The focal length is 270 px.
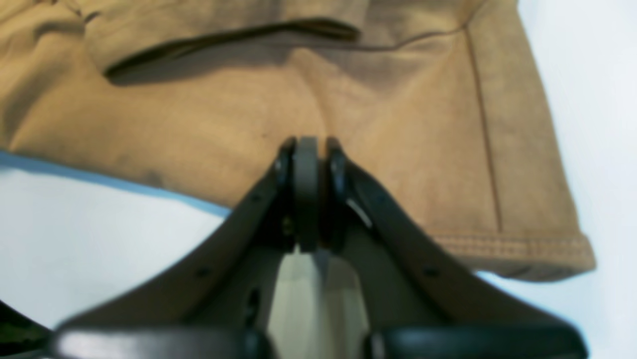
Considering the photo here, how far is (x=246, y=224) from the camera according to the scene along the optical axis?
0.240 ft

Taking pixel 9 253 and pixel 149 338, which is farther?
pixel 9 253

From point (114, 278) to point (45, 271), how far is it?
0.040 metres

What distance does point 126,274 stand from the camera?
0.137 metres

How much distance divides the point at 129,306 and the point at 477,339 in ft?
0.186

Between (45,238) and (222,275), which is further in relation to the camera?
(45,238)

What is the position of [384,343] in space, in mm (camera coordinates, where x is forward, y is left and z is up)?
(39, -9, -23)

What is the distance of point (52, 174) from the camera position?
0.148 meters

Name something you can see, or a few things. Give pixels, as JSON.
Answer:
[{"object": "sleeve hem", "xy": [522, 249]}, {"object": "T-shirt", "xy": [408, 124]}]

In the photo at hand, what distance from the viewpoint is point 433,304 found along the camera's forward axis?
5.0 cm

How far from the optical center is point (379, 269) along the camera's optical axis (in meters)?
0.069

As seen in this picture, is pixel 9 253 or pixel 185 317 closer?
pixel 185 317

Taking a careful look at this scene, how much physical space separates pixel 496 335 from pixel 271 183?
70 mm

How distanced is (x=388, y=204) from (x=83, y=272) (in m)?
0.159

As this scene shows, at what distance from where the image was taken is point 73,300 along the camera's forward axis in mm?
138

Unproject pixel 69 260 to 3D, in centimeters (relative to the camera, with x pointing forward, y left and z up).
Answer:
(14.1, 13.0, -4.2)

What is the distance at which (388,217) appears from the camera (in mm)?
74

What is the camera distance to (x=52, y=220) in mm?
144
